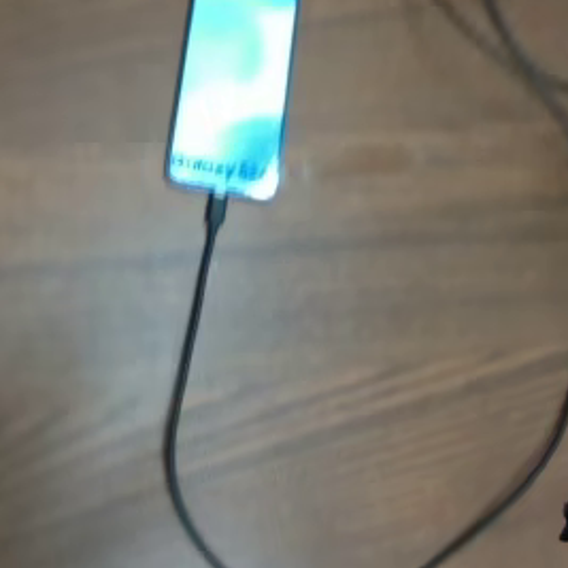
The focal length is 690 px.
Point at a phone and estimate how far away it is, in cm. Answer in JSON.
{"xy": [226, 147], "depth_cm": 46.3}
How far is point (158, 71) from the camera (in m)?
0.472
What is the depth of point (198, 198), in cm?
46.2
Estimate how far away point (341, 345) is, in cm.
46.3
